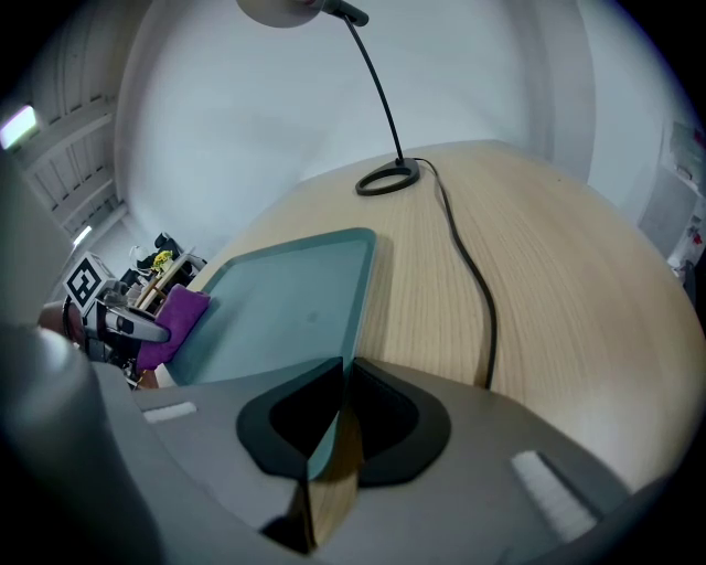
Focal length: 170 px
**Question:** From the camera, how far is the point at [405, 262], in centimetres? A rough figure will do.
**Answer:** about 16 centimetres

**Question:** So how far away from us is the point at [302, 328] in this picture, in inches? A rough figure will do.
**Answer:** about 6 inches

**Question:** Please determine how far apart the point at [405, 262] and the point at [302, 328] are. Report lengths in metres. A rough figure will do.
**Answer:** about 0.12 metres

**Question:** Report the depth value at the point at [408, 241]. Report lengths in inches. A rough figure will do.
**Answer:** about 7 inches

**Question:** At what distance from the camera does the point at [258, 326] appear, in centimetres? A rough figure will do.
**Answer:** about 16 centimetres

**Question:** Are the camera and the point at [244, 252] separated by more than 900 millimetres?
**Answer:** nope

